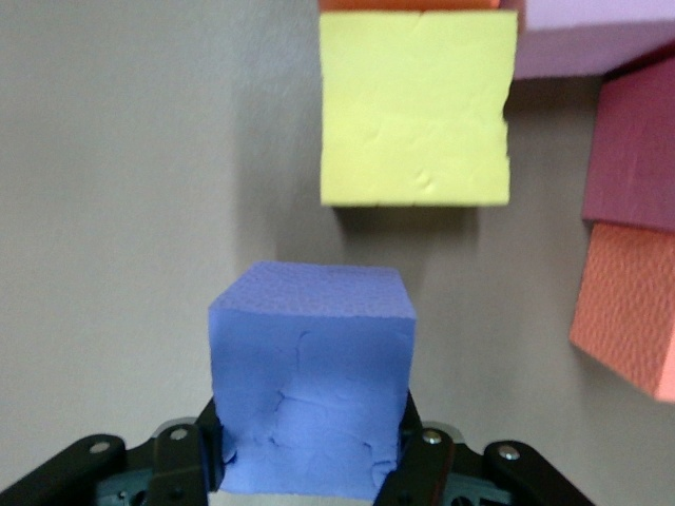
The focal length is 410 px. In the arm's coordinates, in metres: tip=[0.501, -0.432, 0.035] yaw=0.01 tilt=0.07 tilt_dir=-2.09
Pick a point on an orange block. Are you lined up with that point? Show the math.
Orange block: at (624, 318)
Where the gripper would land: (315, 411)
Gap right in the image ≈ 0.126 m
Gap up in the image ≈ 0.034 m
Image right, in the arm's axes = (cos(yaw), sin(yaw)) = (cos(0.01), sin(0.01)) = (1.000, 0.010)
Image up, in the arm's axes = (-sin(yaw), cos(yaw)) = (-0.010, 1.000)
Move = gap right × image right + gap up × image up = 0.126 × (1.000, 0.010) + 0.034 × (-0.010, 1.000) = (0.126, 0.035) m
Target = tip + move = (0.501, -0.432) + (0.126, 0.035) = (0.627, -0.397) m
Distance to move = √(0.126² + 0.035²) = 0.131 m
Lined up (within 0.02 m)? 0.131 ≥ 0.02, so no
